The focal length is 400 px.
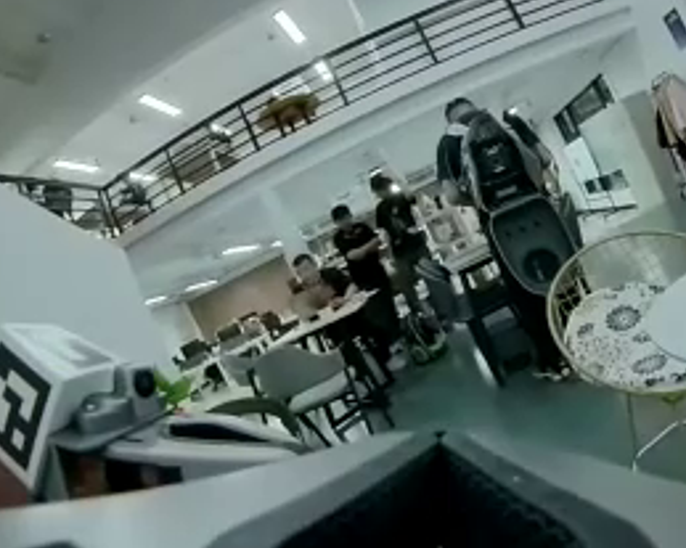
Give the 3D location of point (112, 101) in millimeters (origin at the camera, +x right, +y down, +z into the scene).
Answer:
(-3384, -2349, 5350)

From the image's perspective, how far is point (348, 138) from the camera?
4920 millimetres

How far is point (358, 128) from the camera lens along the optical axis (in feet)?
15.99

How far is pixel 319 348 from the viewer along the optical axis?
3293 mm

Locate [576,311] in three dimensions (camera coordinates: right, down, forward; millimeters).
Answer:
(610, 108, 944)

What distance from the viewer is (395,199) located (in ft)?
12.51

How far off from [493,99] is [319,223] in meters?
2.81

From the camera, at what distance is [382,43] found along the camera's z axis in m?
4.75

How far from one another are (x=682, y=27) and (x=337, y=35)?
171.02 inches

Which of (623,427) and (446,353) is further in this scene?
(446,353)

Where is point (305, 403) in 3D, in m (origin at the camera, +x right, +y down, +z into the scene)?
(-0.212, 0.695, 2.170)

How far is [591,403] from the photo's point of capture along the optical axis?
4.922 feet

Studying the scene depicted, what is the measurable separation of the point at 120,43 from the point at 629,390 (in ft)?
20.48

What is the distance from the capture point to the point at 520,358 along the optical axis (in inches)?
90.56

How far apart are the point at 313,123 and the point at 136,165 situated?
2.71 m

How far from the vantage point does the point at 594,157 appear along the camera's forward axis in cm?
470.9

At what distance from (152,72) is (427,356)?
5182 mm

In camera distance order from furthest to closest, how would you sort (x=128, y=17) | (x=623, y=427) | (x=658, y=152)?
(x=128, y=17), (x=658, y=152), (x=623, y=427)

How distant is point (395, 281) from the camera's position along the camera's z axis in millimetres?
3733

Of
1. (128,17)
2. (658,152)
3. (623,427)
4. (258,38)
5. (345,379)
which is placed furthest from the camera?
(258,38)

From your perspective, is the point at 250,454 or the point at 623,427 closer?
the point at 250,454

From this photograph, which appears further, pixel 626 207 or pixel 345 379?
pixel 626 207

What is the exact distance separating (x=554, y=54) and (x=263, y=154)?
156.10 inches
